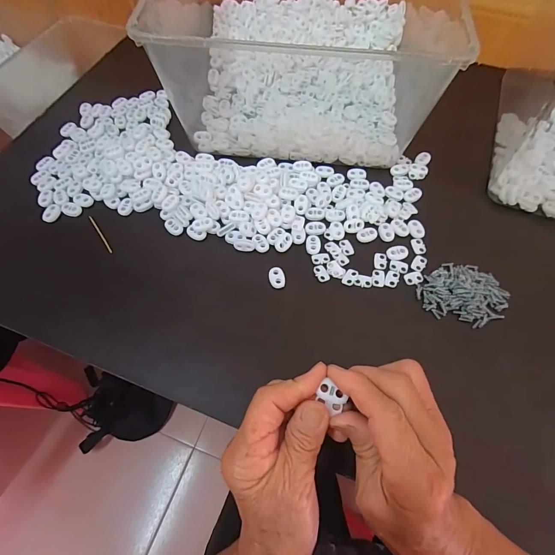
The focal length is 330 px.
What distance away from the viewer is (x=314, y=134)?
1.286 ft

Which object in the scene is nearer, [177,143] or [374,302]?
[374,302]

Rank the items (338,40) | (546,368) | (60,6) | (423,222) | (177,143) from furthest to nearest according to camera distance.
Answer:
(60,6) → (338,40) → (177,143) → (423,222) → (546,368)

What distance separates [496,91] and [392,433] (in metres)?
0.518

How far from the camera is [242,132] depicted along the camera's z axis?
0.411 meters

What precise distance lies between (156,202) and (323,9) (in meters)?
0.361

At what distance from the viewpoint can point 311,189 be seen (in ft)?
1.266

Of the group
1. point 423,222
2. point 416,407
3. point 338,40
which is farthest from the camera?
point 338,40

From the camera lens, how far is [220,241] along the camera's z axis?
14.15 inches

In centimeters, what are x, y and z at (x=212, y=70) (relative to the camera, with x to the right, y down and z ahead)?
(-8.9, -28.4, 46.1)

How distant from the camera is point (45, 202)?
0.374 metres

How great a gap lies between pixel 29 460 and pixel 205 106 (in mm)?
1088

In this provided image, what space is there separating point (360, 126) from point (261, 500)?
41.4cm

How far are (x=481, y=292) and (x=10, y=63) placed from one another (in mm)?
886

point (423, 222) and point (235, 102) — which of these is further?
point (235, 102)

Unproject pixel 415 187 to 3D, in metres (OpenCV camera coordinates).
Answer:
(0.161, -0.105, 0.390)

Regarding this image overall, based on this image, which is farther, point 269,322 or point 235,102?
point 235,102

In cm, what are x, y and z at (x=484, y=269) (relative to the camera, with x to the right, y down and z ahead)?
(21.6, -0.8, 35.0)

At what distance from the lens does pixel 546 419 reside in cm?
29.1

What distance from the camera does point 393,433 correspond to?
185 millimetres

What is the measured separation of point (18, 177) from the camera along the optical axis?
1.242 feet

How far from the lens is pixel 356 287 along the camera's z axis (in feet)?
1.111

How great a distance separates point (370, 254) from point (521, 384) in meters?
0.180
